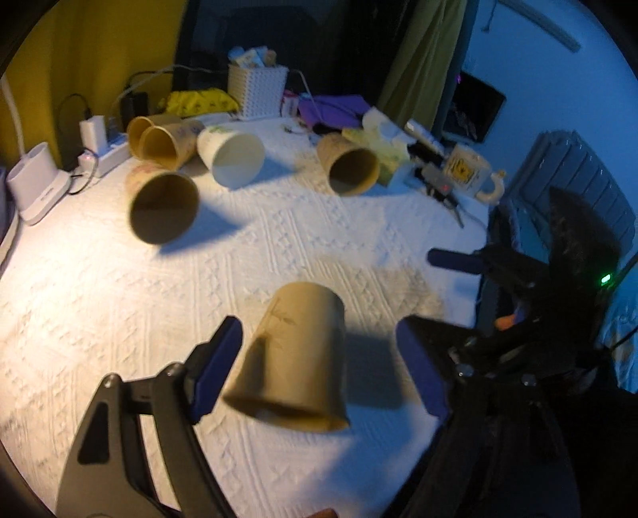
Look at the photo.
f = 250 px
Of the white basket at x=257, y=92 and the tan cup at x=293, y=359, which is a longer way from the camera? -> That's the white basket.
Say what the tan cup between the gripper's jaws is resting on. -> a white textured tablecloth
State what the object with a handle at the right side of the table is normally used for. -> It is normally used for holding drinks such as coffee or tea.
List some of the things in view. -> cups, a mug, a white basket, cables, a curtain, gripper jaws
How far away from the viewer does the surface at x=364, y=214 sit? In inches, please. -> 11.8 in.
